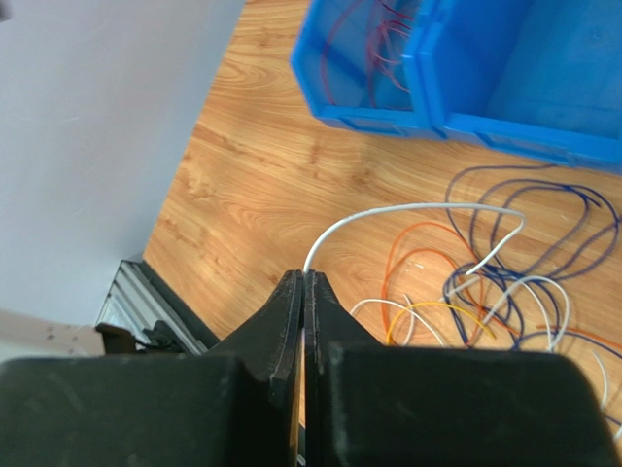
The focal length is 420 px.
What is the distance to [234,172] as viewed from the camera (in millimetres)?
641

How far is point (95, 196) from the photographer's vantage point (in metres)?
0.74

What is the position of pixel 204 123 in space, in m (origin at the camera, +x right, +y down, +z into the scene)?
(-0.188, -0.195, 0.734)

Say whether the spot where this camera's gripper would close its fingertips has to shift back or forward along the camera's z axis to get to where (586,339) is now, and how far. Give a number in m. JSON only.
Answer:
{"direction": "forward", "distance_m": 0.150}

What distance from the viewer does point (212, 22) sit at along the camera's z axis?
76.0 centimetres

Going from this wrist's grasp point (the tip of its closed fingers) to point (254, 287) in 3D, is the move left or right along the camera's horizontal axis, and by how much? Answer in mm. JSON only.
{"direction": "left", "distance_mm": 72}

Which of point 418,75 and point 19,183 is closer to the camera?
point 418,75

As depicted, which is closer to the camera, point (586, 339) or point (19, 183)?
point (586, 339)

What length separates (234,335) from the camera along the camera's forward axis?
8.9cm

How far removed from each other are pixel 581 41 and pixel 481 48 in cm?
8.2

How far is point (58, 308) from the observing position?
2.574 feet

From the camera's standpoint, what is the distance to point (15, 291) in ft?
2.37

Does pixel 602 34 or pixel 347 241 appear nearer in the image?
pixel 602 34

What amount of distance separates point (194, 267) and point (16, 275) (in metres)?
0.34

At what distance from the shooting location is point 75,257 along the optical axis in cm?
76.4

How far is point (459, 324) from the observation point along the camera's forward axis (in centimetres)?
36.7

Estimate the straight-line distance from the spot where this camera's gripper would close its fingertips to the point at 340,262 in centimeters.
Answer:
32.3

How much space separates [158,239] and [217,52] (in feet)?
1.21

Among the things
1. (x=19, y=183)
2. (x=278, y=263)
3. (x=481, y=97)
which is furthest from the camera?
(x=19, y=183)

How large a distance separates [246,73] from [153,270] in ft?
1.25

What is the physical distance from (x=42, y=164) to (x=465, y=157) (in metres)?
0.65

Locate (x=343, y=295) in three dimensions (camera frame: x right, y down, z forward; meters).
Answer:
(0.035, 0.067, 0.457)

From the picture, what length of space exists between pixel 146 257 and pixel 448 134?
0.60 m

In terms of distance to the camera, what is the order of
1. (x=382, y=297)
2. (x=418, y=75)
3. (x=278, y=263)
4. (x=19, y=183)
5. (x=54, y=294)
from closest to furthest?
(x=418, y=75)
(x=382, y=297)
(x=278, y=263)
(x=19, y=183)
(x=54, y=294)

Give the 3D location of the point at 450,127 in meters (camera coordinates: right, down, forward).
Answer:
(0.118, -0.089, 0.354)

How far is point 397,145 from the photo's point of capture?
45.3 centimetres

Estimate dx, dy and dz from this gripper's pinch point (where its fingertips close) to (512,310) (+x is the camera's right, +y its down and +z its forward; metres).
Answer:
(0.168, 0.046, 0.193)
